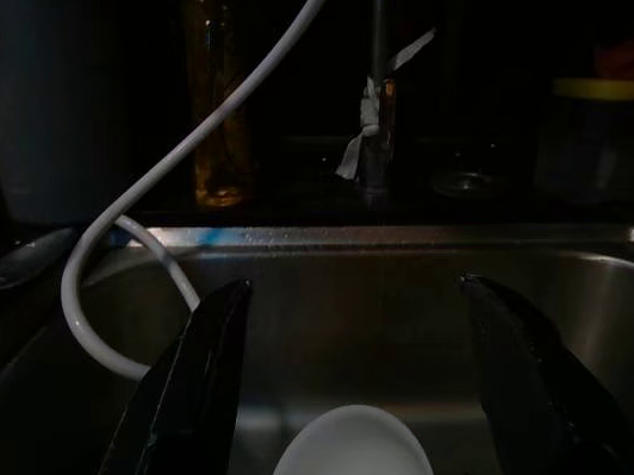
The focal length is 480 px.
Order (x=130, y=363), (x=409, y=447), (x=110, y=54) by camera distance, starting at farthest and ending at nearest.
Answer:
(x=110, y=54) > (x=409, y=447) > (x=130, y=363)

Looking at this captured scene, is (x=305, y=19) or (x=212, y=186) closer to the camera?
(x=305, y=19)

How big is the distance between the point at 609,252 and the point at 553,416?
42.8cm

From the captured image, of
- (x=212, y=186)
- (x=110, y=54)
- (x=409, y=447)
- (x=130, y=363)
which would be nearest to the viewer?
(x=130, y=363)

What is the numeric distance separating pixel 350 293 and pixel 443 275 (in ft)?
0.28

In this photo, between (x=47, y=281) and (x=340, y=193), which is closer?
(x=47, y=281)

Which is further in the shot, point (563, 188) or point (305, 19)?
point (563, 188)

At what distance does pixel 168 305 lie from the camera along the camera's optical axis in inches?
16.39

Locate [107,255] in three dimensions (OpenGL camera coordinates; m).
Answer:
(-0.183, -0.015, -0.422)

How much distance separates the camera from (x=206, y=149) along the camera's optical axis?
1.449 feet

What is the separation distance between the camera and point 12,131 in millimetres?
375

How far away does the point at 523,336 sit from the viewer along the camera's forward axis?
8.1cm

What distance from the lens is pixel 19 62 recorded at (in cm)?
35.2

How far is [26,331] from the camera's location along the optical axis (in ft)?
0.99

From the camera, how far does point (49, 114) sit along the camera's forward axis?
37.1cm

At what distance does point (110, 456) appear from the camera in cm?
6.5

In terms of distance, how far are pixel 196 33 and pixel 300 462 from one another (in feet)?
1.18

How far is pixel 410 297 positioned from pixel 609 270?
17.5 cm

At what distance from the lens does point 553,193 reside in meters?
0.49

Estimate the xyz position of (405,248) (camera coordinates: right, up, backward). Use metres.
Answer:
(0.080, -0.009, -0.432)

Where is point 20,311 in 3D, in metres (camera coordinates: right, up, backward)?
(-0.183, -0.046, -0.299)

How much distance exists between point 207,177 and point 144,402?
40.1 centimetres

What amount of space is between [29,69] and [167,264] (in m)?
0.18
